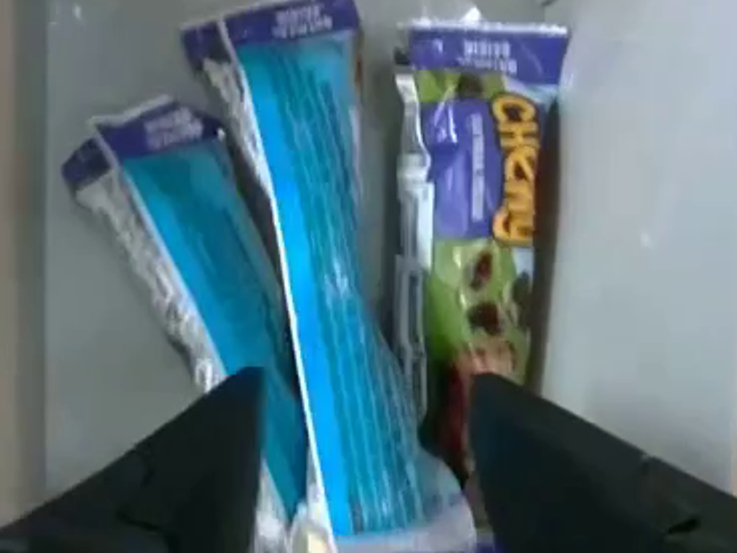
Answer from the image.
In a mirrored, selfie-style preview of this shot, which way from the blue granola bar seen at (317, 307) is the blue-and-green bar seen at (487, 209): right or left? left
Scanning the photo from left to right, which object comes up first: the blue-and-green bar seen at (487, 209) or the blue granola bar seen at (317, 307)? the blue granola bar
